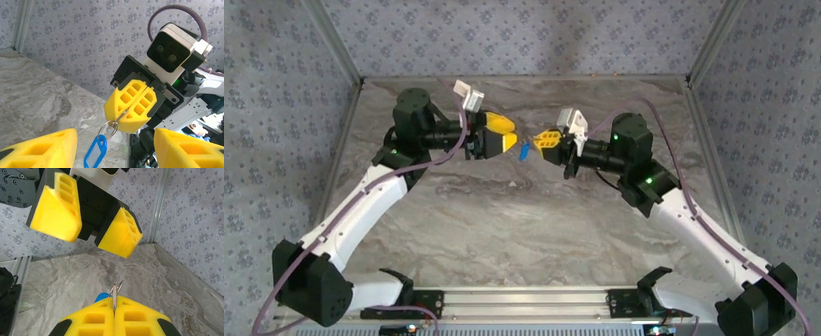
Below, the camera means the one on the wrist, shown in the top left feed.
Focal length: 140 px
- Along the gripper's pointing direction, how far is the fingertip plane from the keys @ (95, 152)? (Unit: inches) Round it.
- 1 in
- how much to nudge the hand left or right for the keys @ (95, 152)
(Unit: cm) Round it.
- 2 cm to the left
